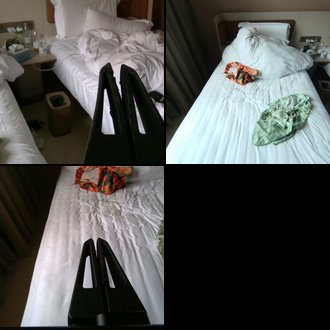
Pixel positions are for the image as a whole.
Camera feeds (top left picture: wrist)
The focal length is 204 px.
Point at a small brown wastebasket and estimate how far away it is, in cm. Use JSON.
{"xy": [58, 112], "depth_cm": 163.1}
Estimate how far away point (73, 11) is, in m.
2.044
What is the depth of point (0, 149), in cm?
84.6
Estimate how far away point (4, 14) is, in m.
1.845
